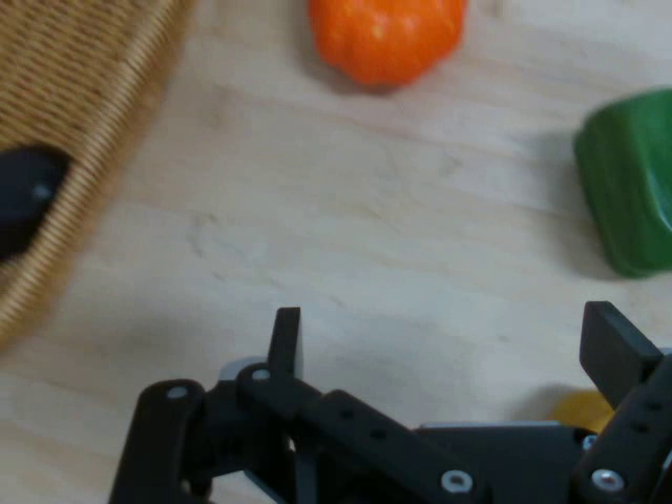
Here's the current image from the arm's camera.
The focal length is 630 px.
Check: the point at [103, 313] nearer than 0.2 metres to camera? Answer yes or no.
no
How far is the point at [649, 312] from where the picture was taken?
0.311 metres
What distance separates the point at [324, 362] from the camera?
0.311 metres
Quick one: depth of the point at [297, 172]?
0.329 metres
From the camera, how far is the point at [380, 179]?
0.327 metres
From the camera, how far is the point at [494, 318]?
0.313 metres
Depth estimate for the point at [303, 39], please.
0.343 metres
